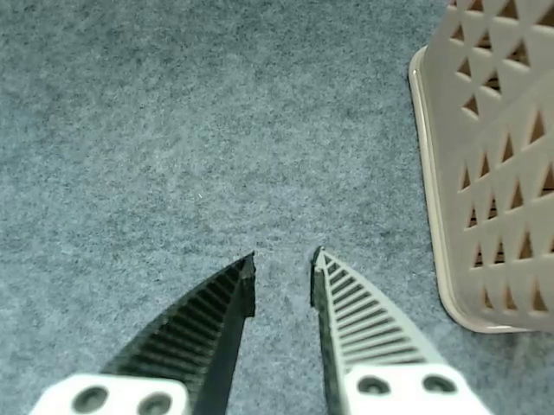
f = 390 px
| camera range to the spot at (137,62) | 21 cm |
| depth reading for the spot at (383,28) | 21 cm |
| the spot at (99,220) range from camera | 19 cm |
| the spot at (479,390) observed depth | 17 cm |
